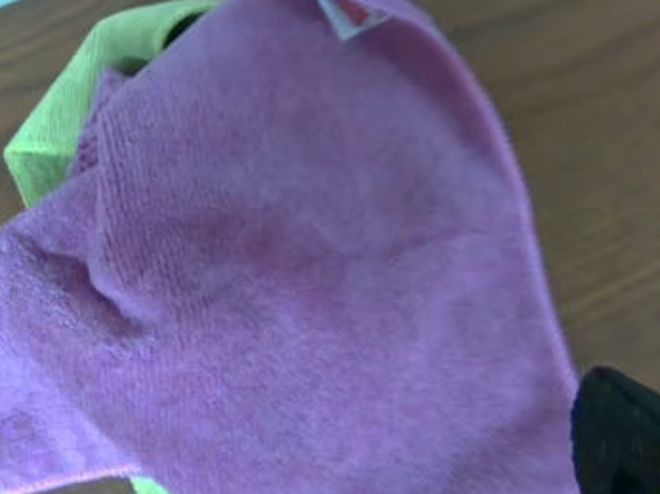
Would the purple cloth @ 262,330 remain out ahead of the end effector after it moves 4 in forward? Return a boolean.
false
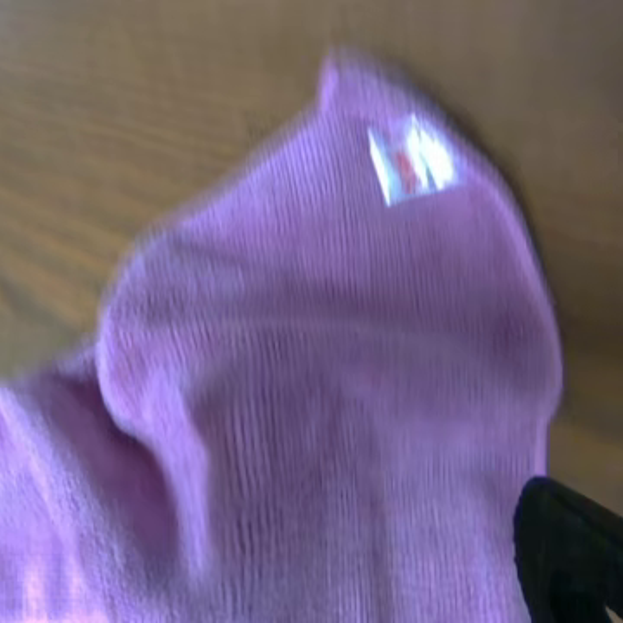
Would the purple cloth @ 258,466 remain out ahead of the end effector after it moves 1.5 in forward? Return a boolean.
true
